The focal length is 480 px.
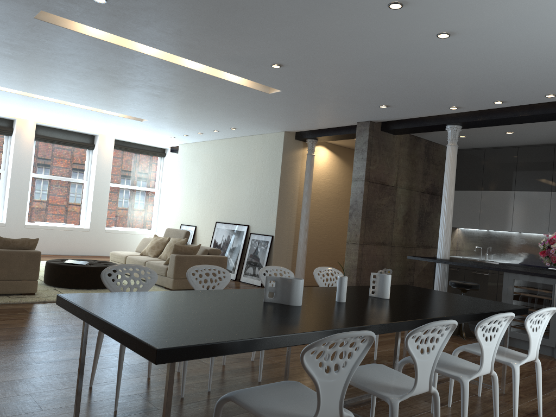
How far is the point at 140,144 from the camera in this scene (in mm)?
12896

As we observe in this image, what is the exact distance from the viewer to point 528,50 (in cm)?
435

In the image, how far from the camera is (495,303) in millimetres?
4043

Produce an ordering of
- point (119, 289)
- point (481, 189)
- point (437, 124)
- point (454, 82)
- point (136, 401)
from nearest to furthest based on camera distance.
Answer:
point (136, 401) < point (119, 289) < point (454, 82) < point (437, 124) < point (481, 189)

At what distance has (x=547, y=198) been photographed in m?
8.11

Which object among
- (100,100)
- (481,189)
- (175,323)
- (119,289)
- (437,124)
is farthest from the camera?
(481,189)

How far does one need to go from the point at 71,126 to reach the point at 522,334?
9838 mm

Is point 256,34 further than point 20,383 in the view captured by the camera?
Yes

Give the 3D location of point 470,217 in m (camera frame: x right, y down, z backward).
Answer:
(3.63, 0.17, -9.09)

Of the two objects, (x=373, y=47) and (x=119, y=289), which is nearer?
(x=119, y=289)

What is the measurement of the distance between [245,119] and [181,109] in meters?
1.12

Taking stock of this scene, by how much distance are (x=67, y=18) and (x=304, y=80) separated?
2.66m

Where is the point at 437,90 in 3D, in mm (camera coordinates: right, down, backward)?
(1917, -1416, -5773)

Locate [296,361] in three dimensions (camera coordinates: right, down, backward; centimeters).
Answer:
(16, 139, -436)

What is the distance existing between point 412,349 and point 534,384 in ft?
8.91

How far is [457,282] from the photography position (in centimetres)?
619

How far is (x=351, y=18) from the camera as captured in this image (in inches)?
158

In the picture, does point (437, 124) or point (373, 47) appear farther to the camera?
point (437, 124)

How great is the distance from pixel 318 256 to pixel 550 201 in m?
4.33

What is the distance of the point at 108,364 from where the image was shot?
12.5 feet

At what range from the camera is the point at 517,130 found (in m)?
7.43

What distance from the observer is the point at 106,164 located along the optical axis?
12.0 meters

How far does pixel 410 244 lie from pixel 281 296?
5983mm
